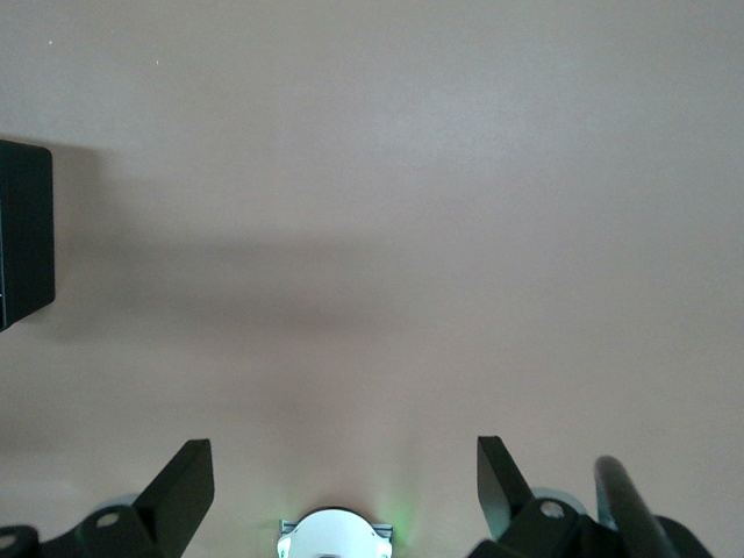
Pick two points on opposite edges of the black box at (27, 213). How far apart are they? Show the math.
Physical size ≈ 21.8 cm
Edge pixels: (27, 145), (27, 314)
Size in pixels = 314 − 145 = 169 px
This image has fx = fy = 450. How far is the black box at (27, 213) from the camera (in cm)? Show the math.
Depth = focal length × physical size / size in pixels = 450 × 21.8 / 169 = 58.0 cm
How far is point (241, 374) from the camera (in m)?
0.68
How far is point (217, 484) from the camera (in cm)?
72.7
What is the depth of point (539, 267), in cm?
63.5
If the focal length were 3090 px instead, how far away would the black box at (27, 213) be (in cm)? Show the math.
Depth = focal length × physical size / size in pixels = 3090 × 21.8 / 169 = 398.6 cm
